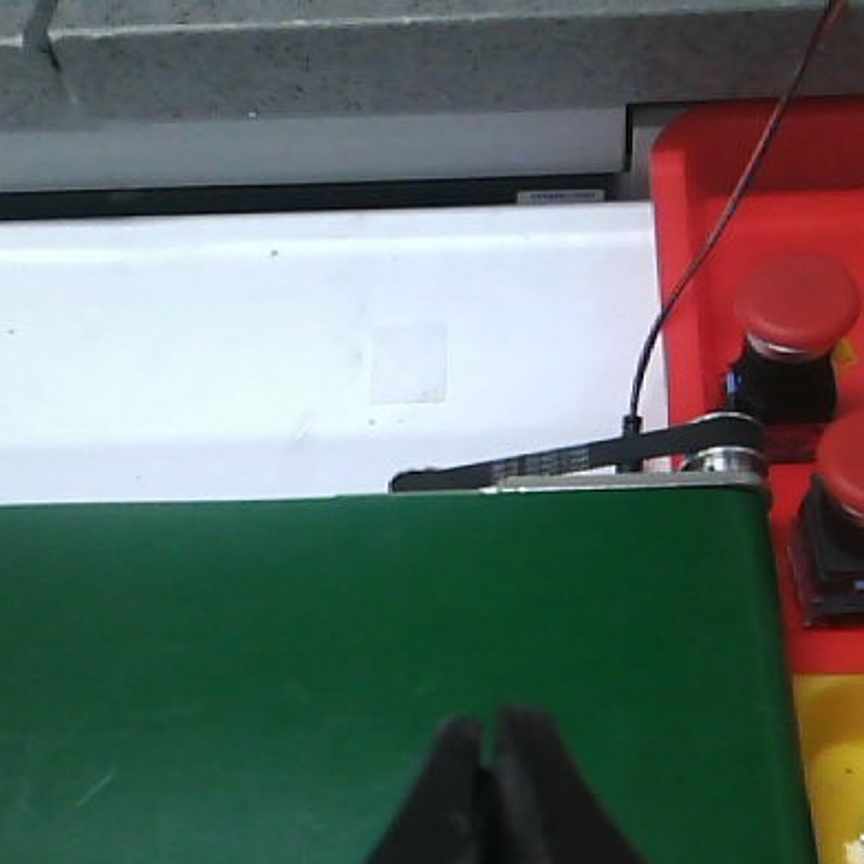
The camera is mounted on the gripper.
Let's figure out how wide the red button at (801, 298) is. (Unit: cm) Number only.
Answer: 3.6
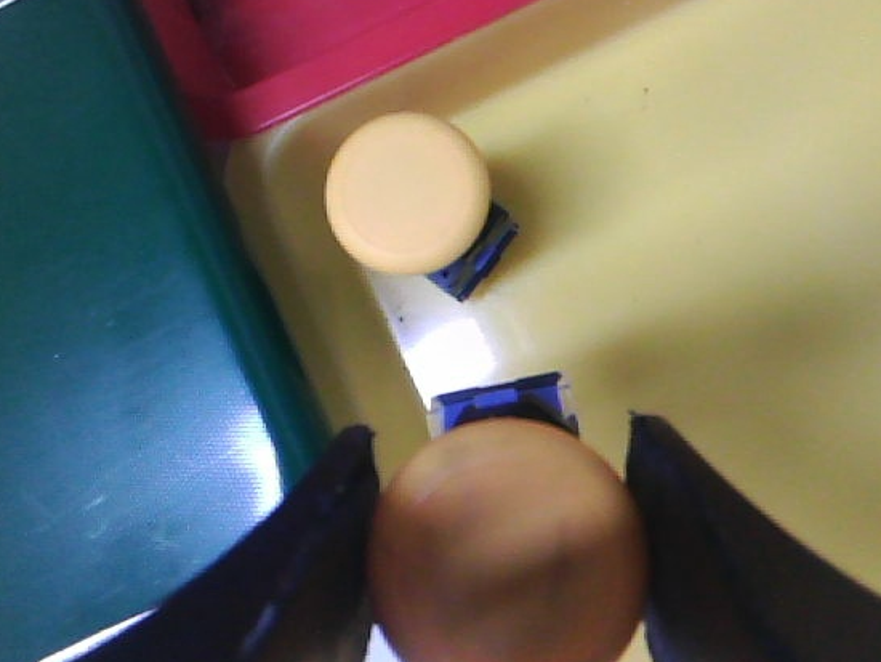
Let's figure out how wide the yellow button at (407, 199) is. (Unit: cm) Number only.
Answer: 3.8
